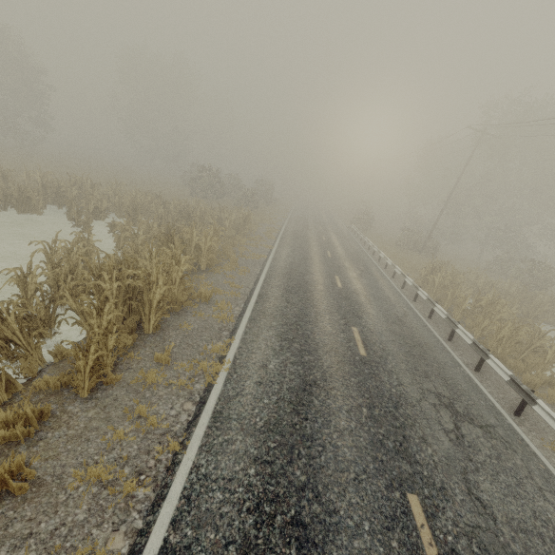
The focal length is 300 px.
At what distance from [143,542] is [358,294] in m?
11.9

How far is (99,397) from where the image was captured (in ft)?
18.7

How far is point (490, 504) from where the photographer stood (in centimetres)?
511

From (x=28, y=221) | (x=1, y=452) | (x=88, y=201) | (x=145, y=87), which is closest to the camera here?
(x=1, y=452)

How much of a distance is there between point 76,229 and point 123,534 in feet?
50.5

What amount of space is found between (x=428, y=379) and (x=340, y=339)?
2598 millimetres

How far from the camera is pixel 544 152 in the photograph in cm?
2950

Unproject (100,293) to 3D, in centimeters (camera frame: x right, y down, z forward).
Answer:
(-420, 37, 723)

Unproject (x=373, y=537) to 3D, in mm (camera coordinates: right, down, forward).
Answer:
(1316, 3579, 4179)

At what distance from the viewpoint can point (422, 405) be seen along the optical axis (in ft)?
23.7

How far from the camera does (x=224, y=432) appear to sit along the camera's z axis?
5.35 meters

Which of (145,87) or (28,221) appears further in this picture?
(145,87)

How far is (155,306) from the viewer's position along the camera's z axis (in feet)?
25.2

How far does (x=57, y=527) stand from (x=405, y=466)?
207 inches

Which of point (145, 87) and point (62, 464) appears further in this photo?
point (145, 87)

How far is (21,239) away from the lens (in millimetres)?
13637

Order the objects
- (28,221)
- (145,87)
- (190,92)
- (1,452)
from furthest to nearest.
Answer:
(190,92) → (145,87) → (28,221) → (1,452)

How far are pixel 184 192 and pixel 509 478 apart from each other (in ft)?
109

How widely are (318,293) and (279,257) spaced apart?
5078 millimetres

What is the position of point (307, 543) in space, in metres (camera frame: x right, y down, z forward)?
(0.39, 3.46, 3.96)

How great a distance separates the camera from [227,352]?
25.3 feet

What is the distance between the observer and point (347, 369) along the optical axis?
26.1 feet

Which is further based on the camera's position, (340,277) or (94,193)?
(94,193)
